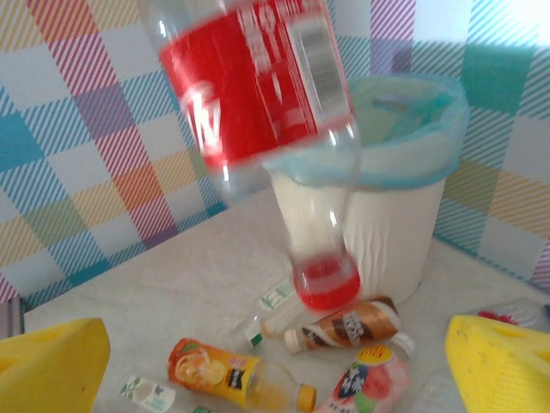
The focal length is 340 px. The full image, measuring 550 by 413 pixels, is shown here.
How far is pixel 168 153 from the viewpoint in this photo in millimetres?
757

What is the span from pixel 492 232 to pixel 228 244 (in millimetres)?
497

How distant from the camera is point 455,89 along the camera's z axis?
1.360 feet

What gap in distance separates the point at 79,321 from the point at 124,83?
0.66 m

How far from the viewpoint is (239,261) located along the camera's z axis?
678 millimetres

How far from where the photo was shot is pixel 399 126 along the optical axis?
1.783 ft

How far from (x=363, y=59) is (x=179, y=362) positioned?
603 mm

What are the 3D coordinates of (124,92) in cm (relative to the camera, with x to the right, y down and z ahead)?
(-28.5, -22.3, 65.1)

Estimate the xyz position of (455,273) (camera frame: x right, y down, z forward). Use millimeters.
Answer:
(316, 112, 574)

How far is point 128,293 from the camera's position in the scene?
650mm

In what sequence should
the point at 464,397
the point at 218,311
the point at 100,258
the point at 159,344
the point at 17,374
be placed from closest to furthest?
1. the point at 17,374
2. the point at 464,397
3. the point at 159,344
4. the point at 218,311
5. the point at 100,258

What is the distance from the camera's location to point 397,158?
34.7cm

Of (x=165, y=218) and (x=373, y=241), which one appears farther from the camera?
(x=165, y=218)

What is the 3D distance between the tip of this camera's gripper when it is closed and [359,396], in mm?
352

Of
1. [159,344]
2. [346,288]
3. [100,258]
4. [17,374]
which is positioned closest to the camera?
[17,374]

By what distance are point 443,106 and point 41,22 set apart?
62.8 cm

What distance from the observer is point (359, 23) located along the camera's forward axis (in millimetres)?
610

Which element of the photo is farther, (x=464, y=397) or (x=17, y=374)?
(x=464, y=397)

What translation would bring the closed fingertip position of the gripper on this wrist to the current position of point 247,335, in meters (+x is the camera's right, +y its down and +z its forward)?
(-0.035, 0.152, 0.400)

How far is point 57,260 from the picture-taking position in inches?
27.95

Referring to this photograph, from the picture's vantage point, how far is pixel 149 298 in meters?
0.63

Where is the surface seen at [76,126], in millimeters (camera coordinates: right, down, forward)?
(-365, -152, 629)

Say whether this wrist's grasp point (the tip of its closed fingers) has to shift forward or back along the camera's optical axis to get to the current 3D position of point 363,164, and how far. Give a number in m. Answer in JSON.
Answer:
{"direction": "forward", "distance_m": 0.257}

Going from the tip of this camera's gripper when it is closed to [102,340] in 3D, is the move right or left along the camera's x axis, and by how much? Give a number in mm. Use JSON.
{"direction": "left", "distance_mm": 48}

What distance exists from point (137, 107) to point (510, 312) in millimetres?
717

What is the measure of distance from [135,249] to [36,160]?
288 mm

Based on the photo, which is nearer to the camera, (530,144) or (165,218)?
(530,144)
